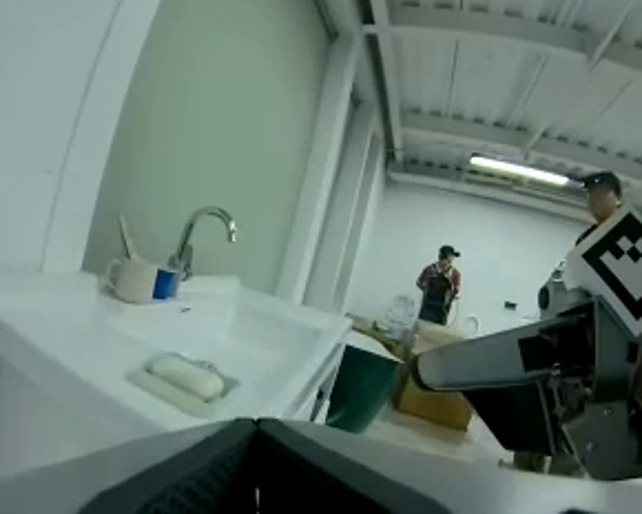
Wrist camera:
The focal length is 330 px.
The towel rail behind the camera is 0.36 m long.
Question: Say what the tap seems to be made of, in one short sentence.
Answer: The tap seems to be made of shiny metal.

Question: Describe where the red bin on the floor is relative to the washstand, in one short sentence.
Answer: The bin on the floor is dark green, not red, and it is just to the right of the washstand.

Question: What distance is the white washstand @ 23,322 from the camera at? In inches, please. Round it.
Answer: 13

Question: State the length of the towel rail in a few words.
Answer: 0.36 m long

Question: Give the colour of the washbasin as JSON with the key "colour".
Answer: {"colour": "white"}

